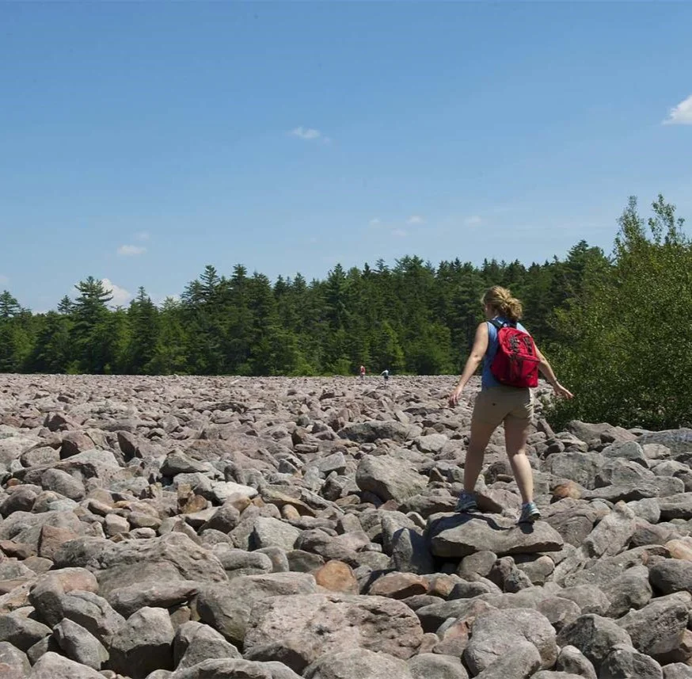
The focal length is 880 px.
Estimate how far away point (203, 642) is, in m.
4.85
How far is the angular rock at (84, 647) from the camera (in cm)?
498.4
